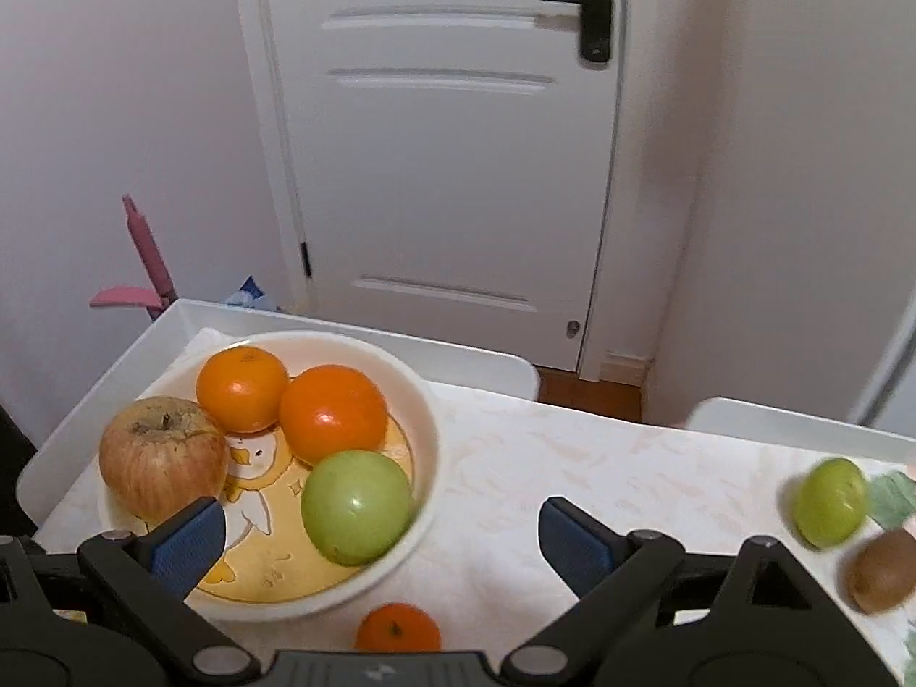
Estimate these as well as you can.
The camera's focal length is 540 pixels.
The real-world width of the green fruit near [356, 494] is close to 52 millimetres.
